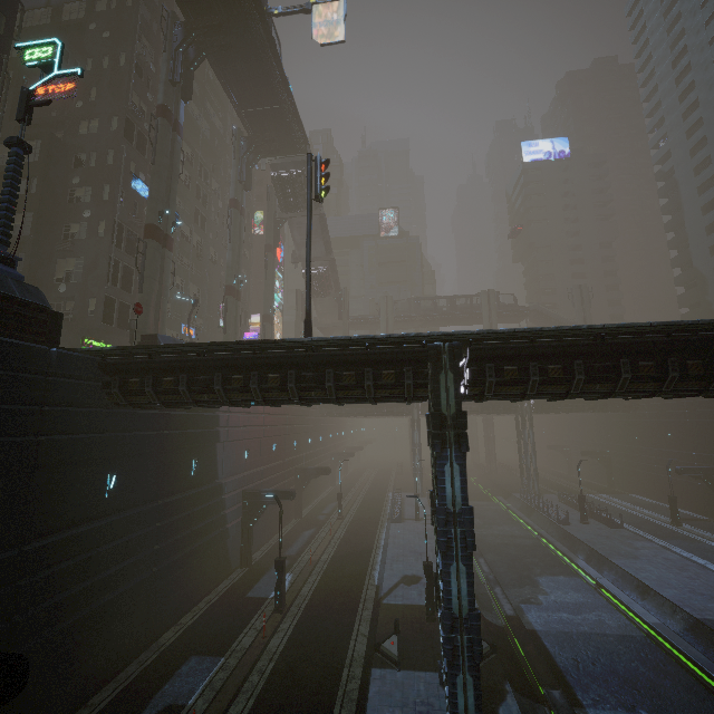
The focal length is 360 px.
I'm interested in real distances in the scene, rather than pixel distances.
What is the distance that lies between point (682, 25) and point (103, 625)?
296 ft

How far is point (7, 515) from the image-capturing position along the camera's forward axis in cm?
1024

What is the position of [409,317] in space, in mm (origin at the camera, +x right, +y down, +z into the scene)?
(9092, -6795, 61250)

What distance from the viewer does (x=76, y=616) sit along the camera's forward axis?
1208 cm

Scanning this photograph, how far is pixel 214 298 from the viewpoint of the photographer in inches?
1721

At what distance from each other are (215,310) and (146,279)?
21864 millimetres

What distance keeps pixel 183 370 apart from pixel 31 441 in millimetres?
4624

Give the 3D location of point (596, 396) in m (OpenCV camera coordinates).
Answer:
(8.13, 1.35, 12.12)

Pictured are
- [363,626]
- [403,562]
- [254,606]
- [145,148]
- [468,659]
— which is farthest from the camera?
[145,148]

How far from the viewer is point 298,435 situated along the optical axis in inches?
1521

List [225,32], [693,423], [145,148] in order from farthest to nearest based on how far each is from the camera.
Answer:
[693,423] → [145,148] → [225,32]

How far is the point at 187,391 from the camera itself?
1288cm

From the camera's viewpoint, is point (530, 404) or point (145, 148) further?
point (530, 404)

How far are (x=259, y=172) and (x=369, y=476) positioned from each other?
5586 centimetres

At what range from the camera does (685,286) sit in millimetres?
53656

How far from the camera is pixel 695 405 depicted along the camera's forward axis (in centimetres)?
3453

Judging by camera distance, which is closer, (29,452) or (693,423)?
(29,452)

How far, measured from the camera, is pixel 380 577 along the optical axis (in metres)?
21.9

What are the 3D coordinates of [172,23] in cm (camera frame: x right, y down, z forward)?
(-1342, -2421, 2595)

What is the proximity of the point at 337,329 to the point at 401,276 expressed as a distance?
19.6 metres

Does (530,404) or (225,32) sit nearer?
(225,32)

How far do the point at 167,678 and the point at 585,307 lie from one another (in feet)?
207

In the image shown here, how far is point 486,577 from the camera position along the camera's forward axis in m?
22.5
